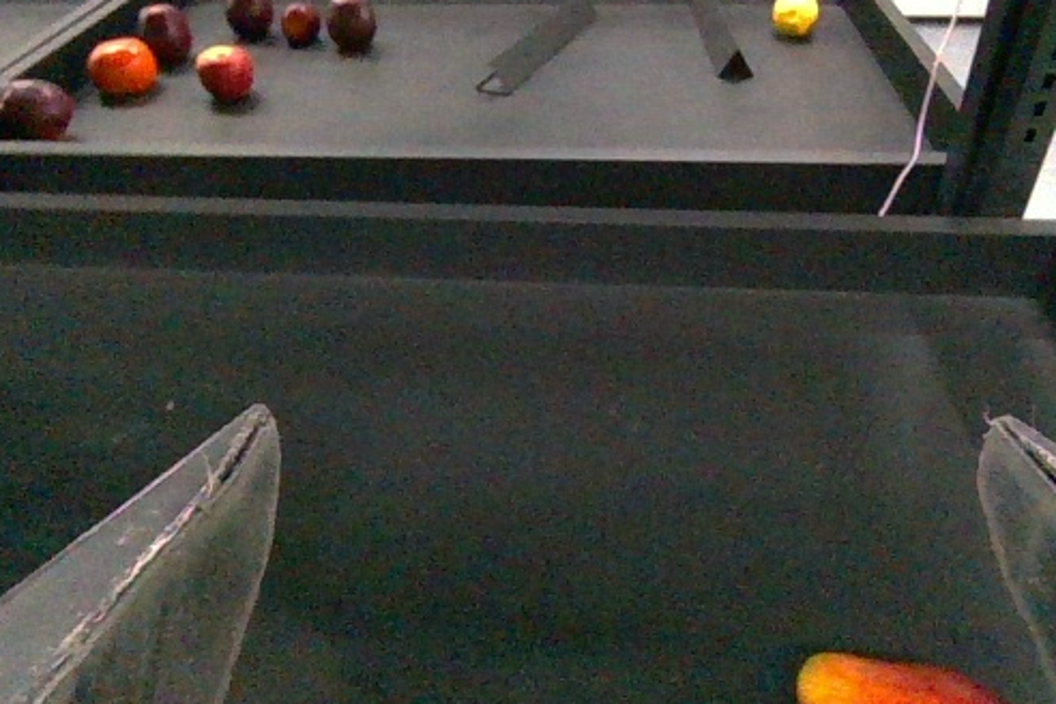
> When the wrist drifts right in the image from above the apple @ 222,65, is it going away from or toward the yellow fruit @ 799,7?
Toward
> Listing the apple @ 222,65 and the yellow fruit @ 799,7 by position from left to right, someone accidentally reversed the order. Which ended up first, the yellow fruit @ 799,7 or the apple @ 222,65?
The yellow fruit
